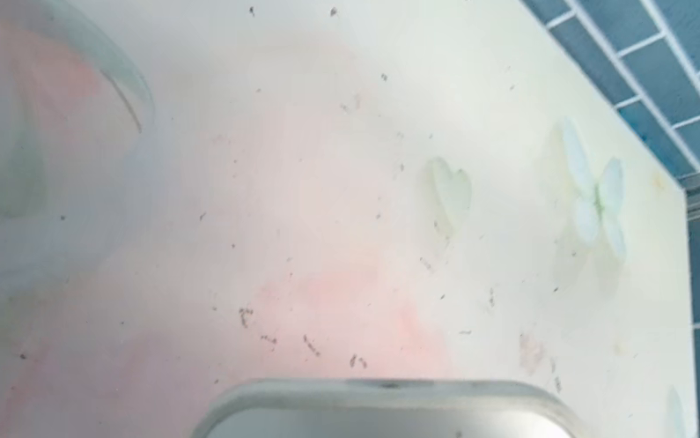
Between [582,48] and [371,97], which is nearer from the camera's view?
[371,97]

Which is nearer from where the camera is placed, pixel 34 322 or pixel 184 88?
pixel 34 322

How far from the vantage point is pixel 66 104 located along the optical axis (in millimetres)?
192

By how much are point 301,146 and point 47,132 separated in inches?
3.78

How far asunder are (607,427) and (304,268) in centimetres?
27.6

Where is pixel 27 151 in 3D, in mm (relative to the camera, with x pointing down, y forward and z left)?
(-15, 180, 90)

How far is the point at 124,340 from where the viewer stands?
0.18m

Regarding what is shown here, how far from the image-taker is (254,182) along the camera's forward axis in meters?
0.23

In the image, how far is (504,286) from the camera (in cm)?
33.7

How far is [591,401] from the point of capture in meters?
0.38

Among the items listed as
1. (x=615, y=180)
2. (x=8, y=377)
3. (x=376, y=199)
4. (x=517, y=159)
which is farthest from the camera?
(x=615, y=180)

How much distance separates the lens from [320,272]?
9.53 inches

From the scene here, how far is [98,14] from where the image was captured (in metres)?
0.21

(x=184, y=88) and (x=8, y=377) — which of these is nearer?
(x=8, y=377)

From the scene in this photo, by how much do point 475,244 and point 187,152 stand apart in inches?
6.64

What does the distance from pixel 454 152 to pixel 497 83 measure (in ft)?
0.23

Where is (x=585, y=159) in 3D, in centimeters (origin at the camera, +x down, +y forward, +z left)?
(-3.7, 45.1, -17.5)

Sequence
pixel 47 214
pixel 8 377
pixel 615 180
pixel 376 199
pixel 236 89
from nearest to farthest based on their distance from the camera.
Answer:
pixel 8 377 < pixel 47 214 < pixel 236 89 < pixel 376 199 < pixel 615 180

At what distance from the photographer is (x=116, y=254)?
188 mm

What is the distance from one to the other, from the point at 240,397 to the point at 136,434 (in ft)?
0.41

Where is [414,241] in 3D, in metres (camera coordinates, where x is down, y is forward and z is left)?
(0.012, 0.290, -0.031)

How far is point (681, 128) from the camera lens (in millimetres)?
584

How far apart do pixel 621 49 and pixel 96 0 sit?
1.381 feet
